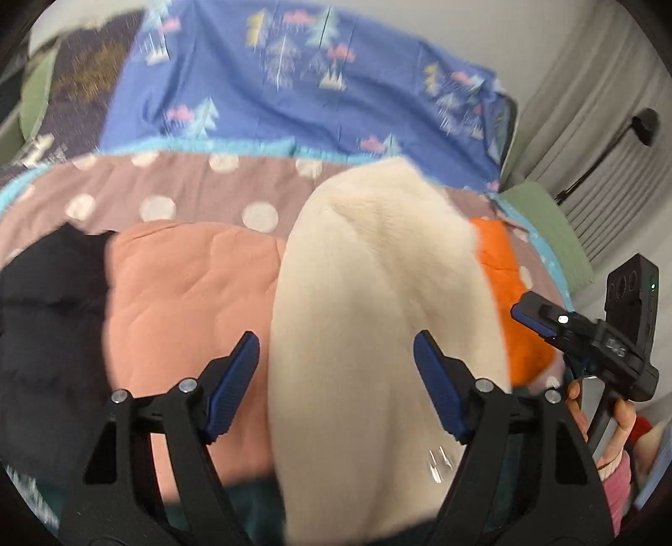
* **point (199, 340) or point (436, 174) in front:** point (199, 340)
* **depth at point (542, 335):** 15.7 centimetres
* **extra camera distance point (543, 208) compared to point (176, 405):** 75.8 centimetres
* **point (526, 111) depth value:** 93.6 centimetres
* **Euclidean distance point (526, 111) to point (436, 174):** 85.6 centimetres
